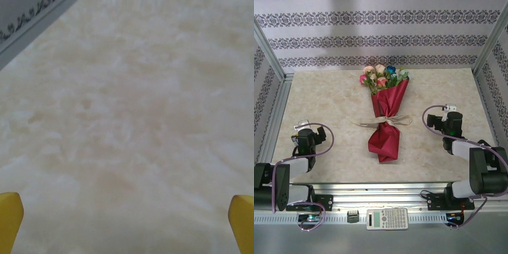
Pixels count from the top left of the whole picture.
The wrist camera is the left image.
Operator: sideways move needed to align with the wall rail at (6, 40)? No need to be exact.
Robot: left 8 in
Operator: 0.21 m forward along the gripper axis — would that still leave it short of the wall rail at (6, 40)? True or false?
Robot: true
